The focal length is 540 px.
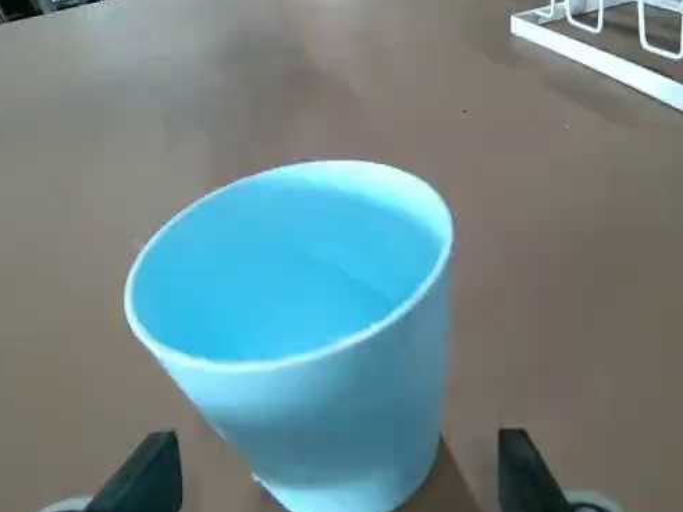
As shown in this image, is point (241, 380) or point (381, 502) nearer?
point (241, 380)

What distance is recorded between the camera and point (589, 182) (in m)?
0.269

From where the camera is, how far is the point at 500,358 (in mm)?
193

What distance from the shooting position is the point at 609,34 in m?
0.409

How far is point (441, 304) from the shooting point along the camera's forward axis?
0.119m

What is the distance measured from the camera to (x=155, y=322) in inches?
5.18

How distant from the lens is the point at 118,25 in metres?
0.839

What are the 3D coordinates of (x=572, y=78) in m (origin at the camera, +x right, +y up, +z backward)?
(0.166, 0.128, -0.374)

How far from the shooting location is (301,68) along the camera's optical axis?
503mm

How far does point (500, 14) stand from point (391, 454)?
1.680 ft

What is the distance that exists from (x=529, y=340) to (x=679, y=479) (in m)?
0.065

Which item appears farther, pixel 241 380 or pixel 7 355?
pixel 7 355

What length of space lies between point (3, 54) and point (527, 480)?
0.948 m

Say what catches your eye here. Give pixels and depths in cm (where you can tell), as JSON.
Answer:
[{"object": "desk", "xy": [92, 256], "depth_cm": 30.6}, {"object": "blue cup", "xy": [323, 341]}]

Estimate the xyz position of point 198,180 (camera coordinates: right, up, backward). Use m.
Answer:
(-0.093, 0.050, -0.358)

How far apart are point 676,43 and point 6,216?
18.96 inches

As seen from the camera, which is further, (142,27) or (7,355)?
(142,27)

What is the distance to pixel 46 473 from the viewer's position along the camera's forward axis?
19.4 cm
